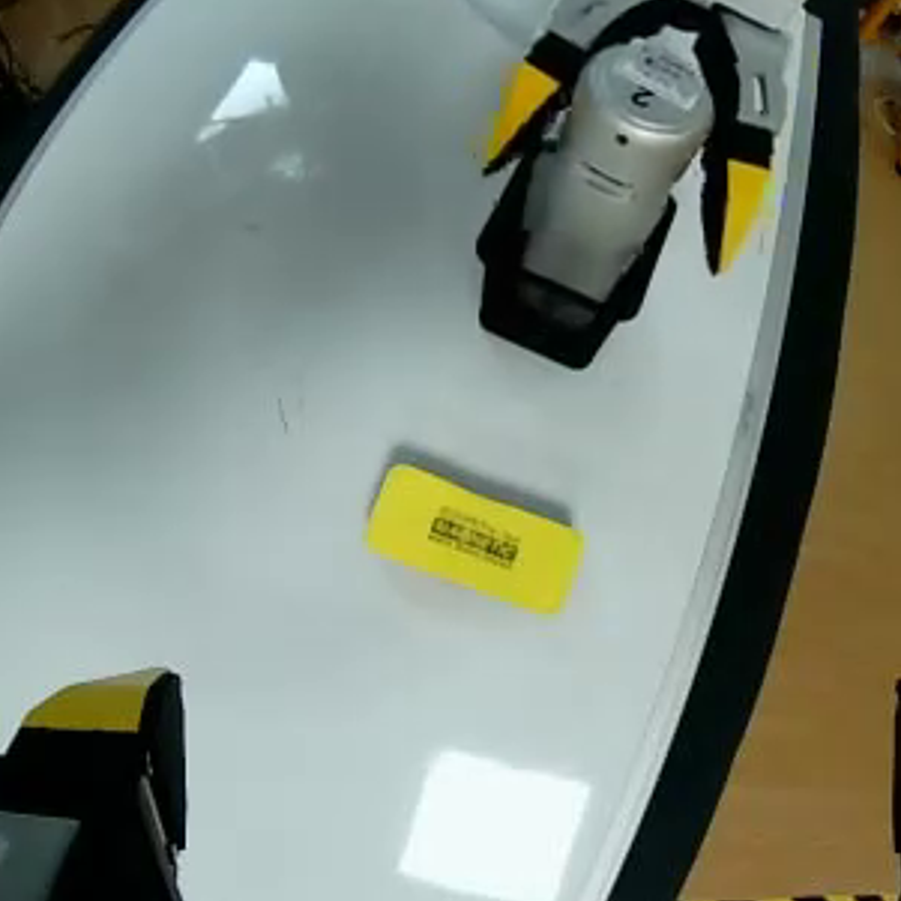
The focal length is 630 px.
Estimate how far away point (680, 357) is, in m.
0.384
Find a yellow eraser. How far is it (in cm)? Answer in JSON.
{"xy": [435, 525], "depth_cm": 31.7}
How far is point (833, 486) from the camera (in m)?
1.231
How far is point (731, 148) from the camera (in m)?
0.234
